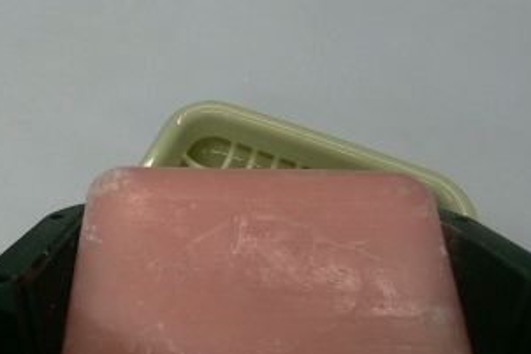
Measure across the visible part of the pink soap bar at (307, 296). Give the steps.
Physical size ≈ 7.0 cm
Opposite edges: (72, 293), (455, 298)
Size in pixels = √((455 − 72)² + (298 − 293)²) = 383 px
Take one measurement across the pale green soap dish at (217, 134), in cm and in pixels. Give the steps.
Physical size ≈ 10.7 cm
Opposite edges: (160, 130), (440, 174)
Size in pixels = √((440 − 160)² + (174 − 130)²) = 283 px
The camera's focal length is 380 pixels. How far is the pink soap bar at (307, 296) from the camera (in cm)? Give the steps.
Depth = focal length × physical size ÷ size in pixels = 380 × 7.0 ÷ 383 = 6.9 cm
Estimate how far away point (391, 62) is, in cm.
20.1
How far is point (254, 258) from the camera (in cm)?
7.1
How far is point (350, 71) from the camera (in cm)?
20.1
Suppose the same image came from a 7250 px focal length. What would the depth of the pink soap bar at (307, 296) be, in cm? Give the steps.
Depth = focal length × physical size ÷ size in pixels = 7250 × 7.0 ÷ 383 = 132.5 cm
